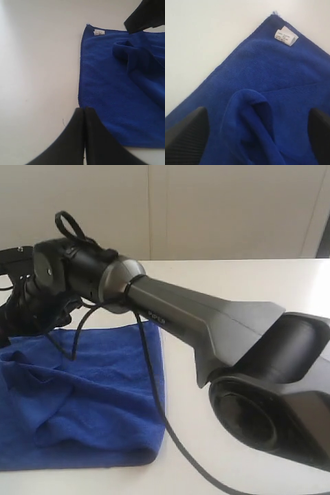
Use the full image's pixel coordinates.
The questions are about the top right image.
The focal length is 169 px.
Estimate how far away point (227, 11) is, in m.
0.26
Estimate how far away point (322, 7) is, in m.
0.23
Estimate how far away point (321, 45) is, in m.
0.22
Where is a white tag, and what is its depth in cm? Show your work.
Pixel: (286, 35)
Edges: (277, 30), (294, 42)
Apparent size = √((294 − 277)² + (42 − 30)²) = 21 px
Actual size ≈ 3.0 cm
Depth = focal length × actual size / apparent size = 169 × 3.0 / 21 = 24.1 cm
